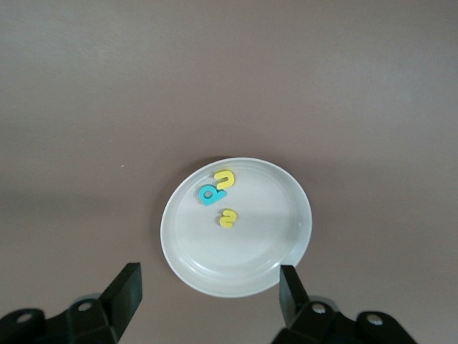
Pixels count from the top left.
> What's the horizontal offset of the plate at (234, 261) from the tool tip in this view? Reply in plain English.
The left-right offset of the plate with respect to the end effector is 1.8 cm to the right.
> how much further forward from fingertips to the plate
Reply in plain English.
The plate lies ahead of the gripper tips, along the gripper axis, by 22.0 cm.
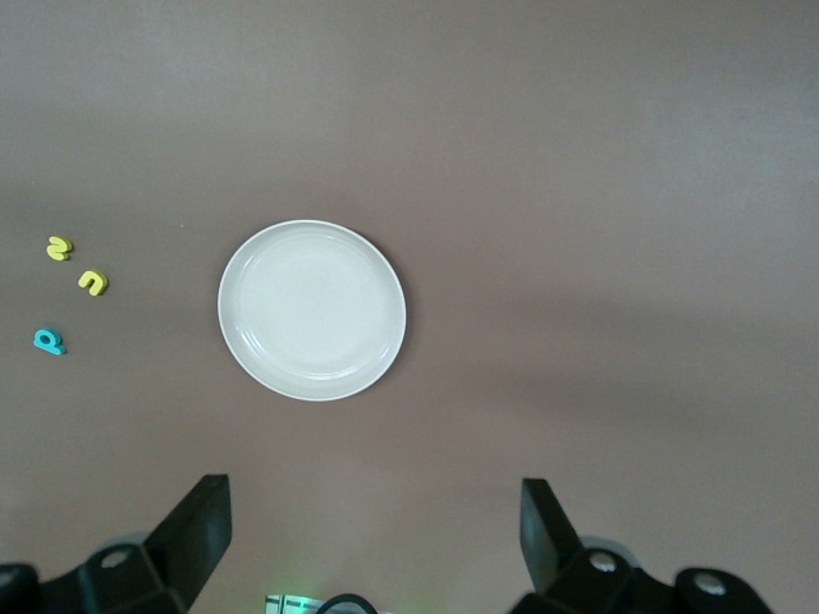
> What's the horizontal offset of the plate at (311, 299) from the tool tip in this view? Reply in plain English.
The left-right offset of the plate with respect to the end effector is 9.5 cm to the left.
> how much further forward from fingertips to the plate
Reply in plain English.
The plate lies ahead of the gripper tips, along the gripper axis, by 37.8 cm.
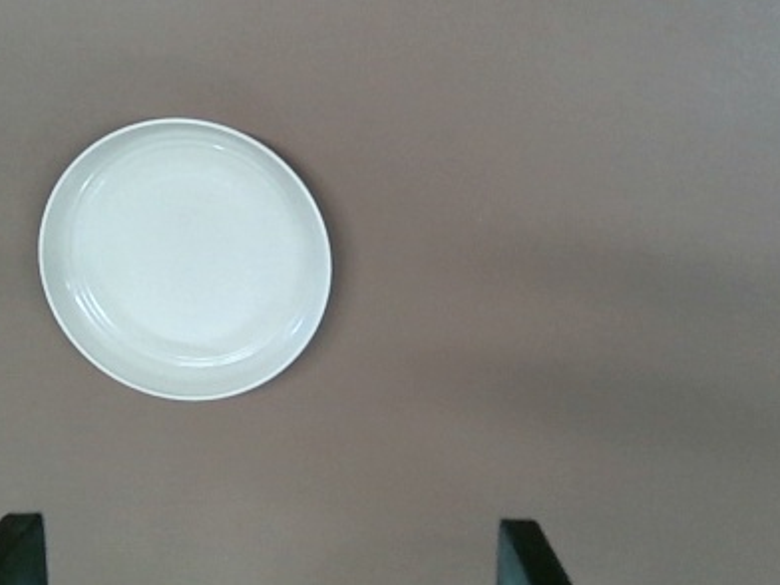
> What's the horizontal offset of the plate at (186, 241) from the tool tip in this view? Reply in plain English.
The left-right offset of the plate with respect to the end effector is 8.5 cm to the left.
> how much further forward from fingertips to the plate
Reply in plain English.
The plate lies ahead of the gripper tips, along the gripper axis, by 37.7 cm.
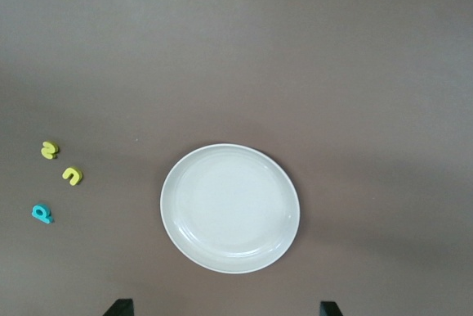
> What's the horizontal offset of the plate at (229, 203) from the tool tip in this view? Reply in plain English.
The left-right offset of the plate with respect to the end effector is 1.7 cm to the left.
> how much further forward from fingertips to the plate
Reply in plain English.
The plate lies ahead of the gripper tips, along the gripper axis, by 30.2 cm.
